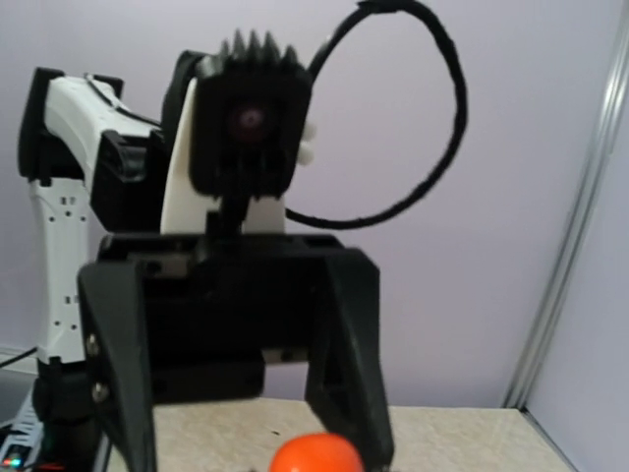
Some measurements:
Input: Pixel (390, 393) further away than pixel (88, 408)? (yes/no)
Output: Yes
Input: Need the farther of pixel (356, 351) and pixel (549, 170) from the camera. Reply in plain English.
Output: Pixel (549, 170) is the farther one.
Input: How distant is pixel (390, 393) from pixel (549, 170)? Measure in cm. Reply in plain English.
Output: Looks like 48.9 cm.
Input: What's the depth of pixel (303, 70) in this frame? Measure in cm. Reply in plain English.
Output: I'd say 14.8 cm.
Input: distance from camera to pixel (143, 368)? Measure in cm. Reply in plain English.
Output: Maybe 13.9 cm.
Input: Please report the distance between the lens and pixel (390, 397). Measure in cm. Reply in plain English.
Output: It's 89.1 cm away.
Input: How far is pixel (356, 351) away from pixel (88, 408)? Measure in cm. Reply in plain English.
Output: About 45.8 cm apart.
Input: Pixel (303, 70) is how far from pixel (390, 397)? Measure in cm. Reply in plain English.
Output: Straight line: 83.4 cm.
